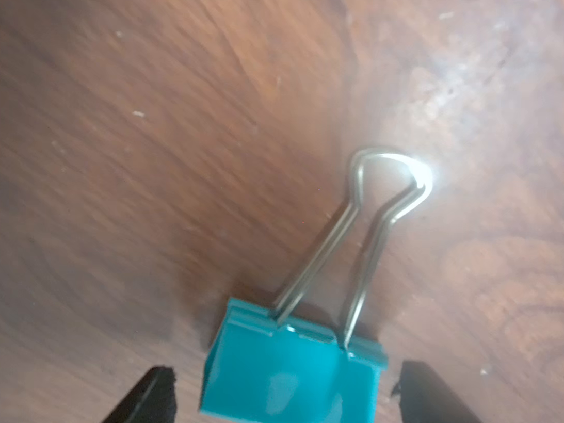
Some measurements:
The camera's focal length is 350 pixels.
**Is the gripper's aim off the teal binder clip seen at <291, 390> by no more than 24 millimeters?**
Yes

